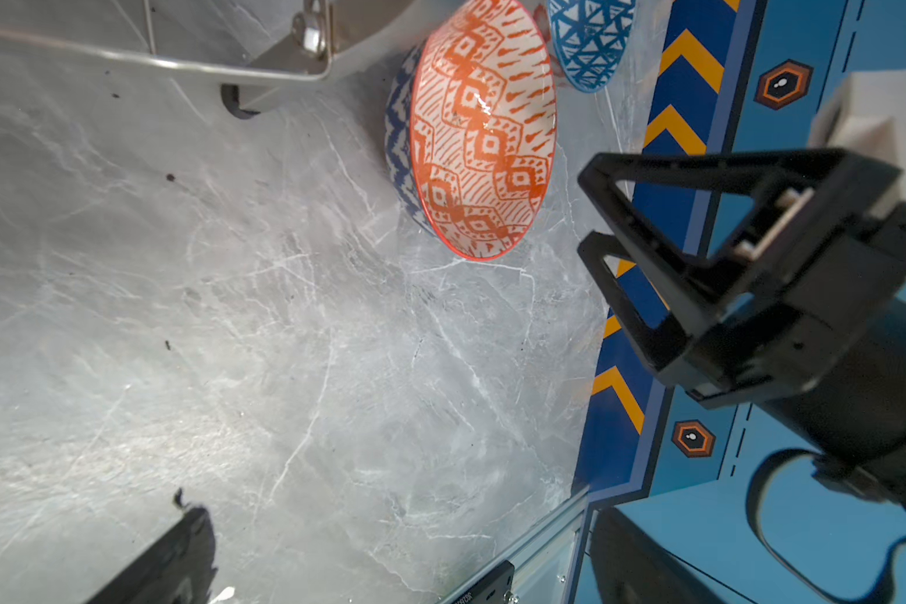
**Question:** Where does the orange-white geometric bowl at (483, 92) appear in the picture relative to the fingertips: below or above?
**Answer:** above

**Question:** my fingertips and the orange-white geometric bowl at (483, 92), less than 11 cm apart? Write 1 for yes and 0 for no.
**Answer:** 0

